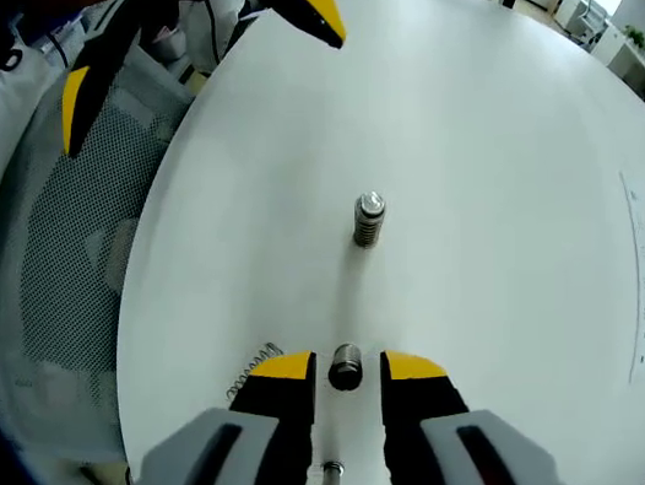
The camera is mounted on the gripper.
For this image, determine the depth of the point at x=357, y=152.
19.6 centimetres

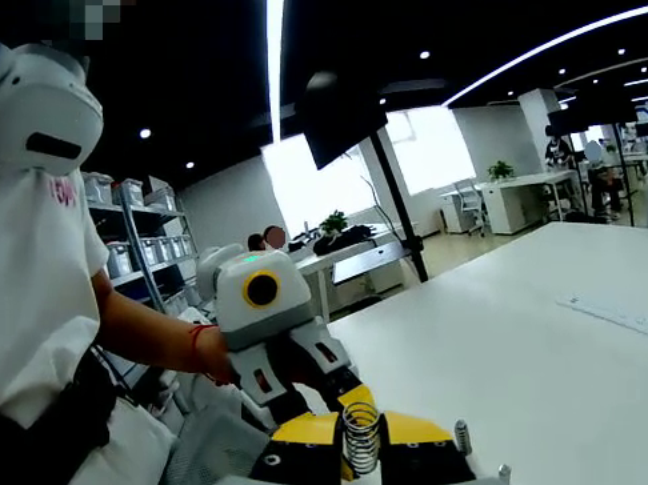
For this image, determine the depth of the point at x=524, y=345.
36.4 centimetres

